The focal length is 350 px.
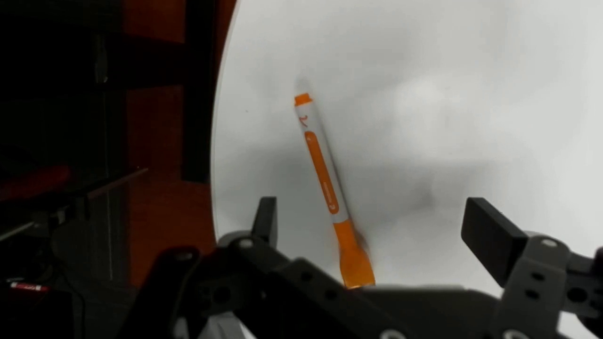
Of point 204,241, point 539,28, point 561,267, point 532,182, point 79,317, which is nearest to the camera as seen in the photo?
point 561,267

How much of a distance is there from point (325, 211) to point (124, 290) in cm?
117.4

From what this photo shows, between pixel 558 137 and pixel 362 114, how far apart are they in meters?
0.107

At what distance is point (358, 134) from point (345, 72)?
0.114 feet

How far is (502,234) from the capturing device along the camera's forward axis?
0.128 meters

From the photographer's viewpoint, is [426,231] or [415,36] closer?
[415,36]

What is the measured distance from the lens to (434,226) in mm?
207

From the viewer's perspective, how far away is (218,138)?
0.651 ft

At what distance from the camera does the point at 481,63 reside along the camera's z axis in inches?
7.15

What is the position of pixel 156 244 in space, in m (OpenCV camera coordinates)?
(-0.460, 0.229, 1.083)

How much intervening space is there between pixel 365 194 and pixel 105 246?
114.5 centimetres

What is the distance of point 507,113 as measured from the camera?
0.615 feet

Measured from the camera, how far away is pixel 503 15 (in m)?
0.175

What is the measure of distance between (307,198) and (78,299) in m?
1.289

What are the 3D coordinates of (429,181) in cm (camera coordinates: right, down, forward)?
(7.3, 0.6, 20.0)

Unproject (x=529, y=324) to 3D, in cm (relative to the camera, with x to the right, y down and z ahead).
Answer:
(4.7, 3.2, 7.2)

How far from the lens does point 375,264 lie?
216 mm

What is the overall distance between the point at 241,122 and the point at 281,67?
1.48 inches

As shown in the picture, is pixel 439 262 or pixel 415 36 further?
pixel 439 262

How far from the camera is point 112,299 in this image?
115.6 cm

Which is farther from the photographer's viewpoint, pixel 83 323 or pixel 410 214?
pixel 83 323

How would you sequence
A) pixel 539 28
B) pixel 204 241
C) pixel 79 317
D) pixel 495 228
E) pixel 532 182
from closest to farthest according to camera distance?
pixel 495 228
pixel 539 28
pixel 532 182
pixel 204 241
pixel 79 317

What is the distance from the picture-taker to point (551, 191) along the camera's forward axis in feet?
0.647
